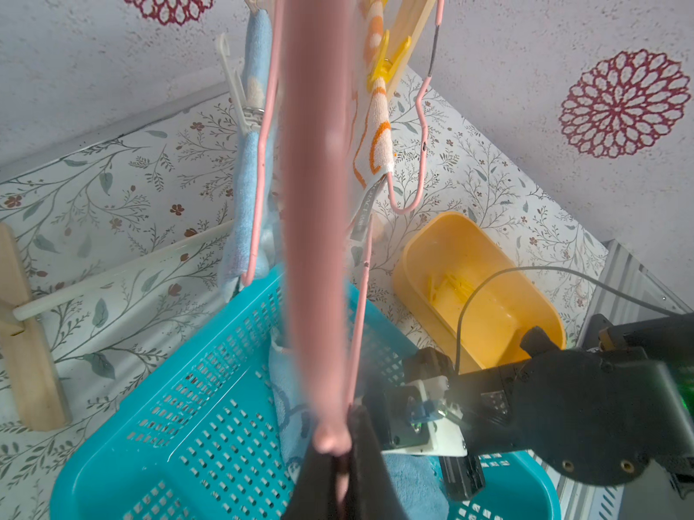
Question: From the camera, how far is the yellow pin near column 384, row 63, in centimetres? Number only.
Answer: 27.4

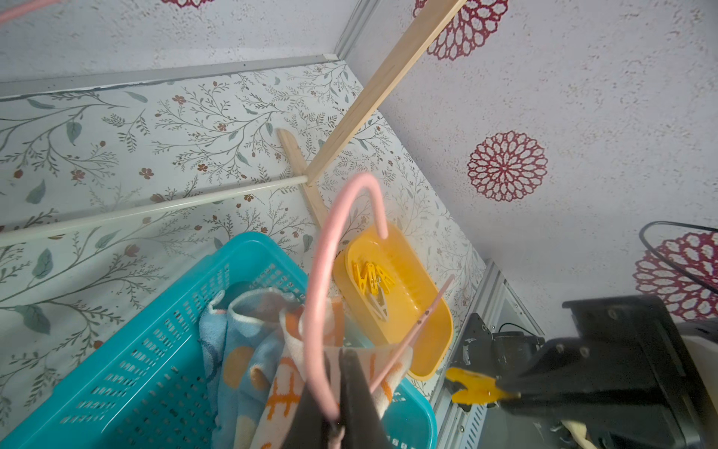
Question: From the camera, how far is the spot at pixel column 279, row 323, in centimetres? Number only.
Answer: 30.7

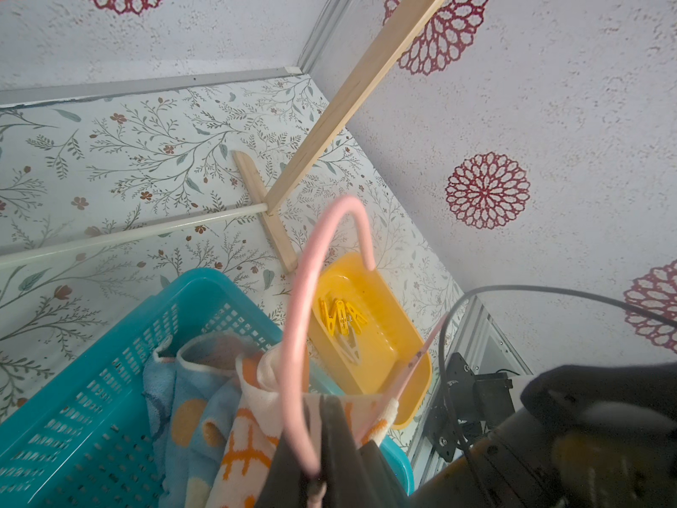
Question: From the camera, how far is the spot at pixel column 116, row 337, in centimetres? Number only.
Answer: 22.9

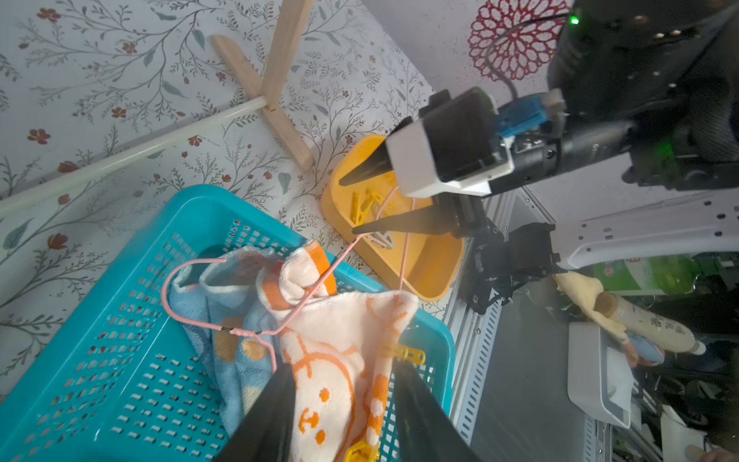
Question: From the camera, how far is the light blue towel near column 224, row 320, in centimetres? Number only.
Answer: 26.0

